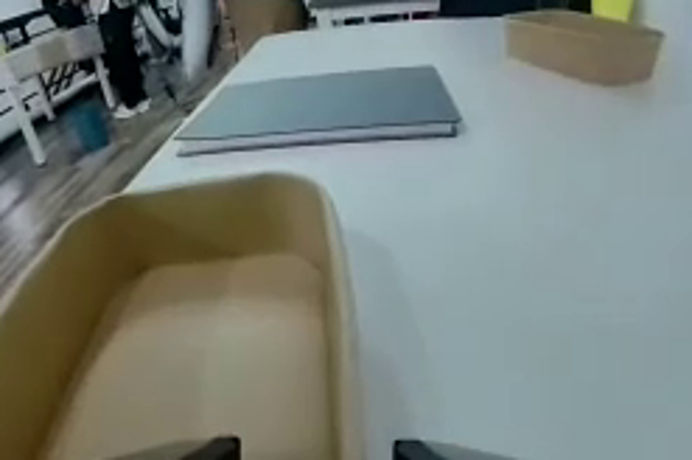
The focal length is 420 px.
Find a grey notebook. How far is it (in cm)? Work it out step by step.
Pixel: (323, 110)
Edge pixels: (189, 119), (452, 99)
Size in the image = sqrt((452 - 189)^2 + (119 - 99)^2) = 264 px
Physical size ≈ 22.4 cm
Distance from the camera = focal length * physical size / size in the image = 420 * 22.4 / 264 = 35.6 cm
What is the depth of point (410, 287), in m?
0.18
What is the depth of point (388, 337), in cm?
15.9
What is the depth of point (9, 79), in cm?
225.0
